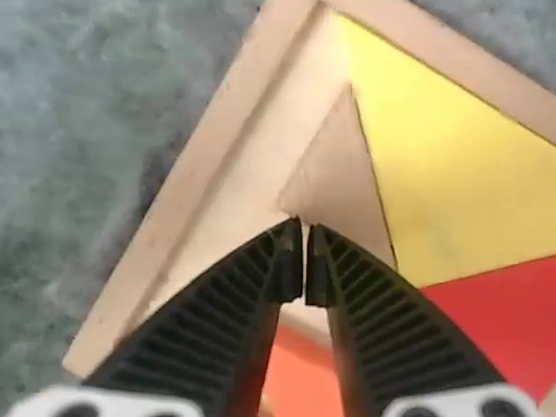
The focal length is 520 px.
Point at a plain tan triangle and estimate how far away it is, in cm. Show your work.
Position in the image: (329, 190)
Endpoints: (279, 198), (373, 176)
Size in pixels = √((373 − 279)² + (198 − 176)²) = 97 px
True size ≈ 2.4 cm
Depth = focal length × true size / size in pixels = 520 × 2.4 / 97 = 12.9 cm
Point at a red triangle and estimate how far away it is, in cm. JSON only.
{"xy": [532, 313], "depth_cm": 13.1}
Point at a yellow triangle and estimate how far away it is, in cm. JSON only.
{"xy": [480, 196], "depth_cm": 12.6}
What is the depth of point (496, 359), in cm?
13.3
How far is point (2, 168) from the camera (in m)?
0.133
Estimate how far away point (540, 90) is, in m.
0.123
